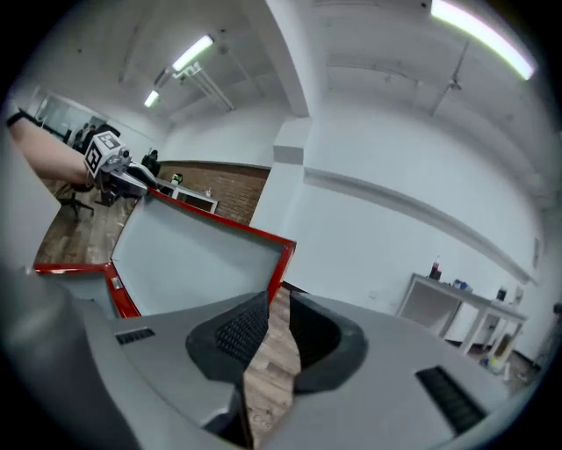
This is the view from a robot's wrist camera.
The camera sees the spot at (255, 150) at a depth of 6.2 feet.
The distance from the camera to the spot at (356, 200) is 4.5 feet.
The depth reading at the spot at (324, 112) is 4.9 feet.
